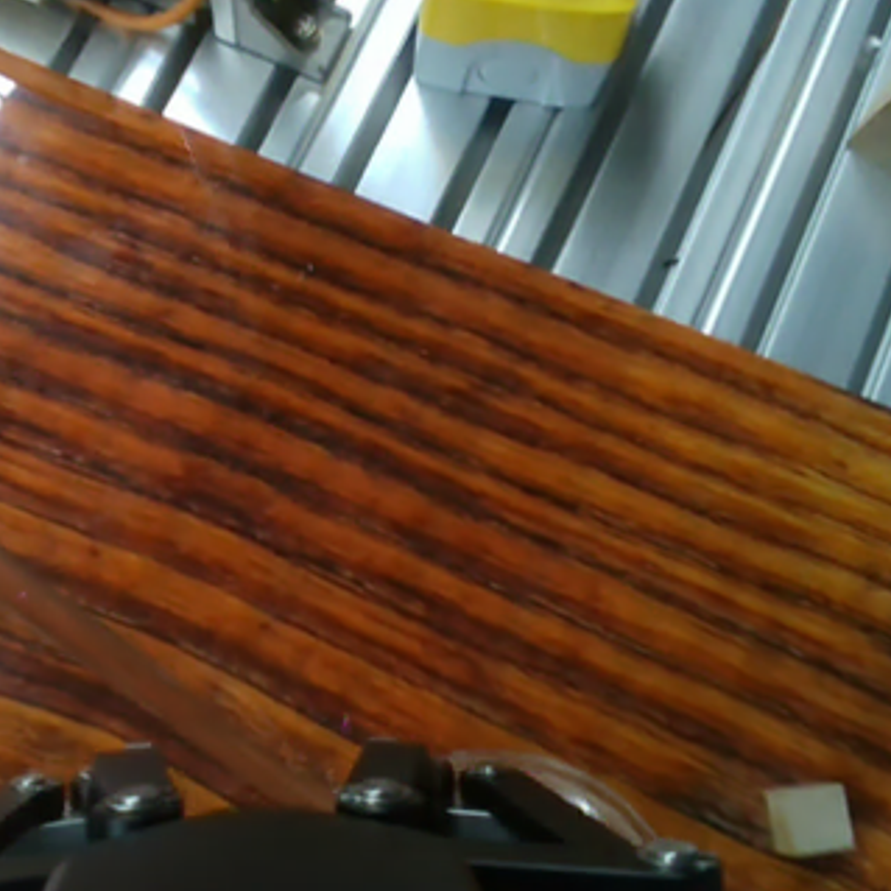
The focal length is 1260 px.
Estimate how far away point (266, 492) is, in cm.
44.2
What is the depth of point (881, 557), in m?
0.43
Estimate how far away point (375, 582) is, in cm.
43.4
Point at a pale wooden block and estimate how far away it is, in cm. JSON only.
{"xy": [811, 814], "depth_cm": 39.8}
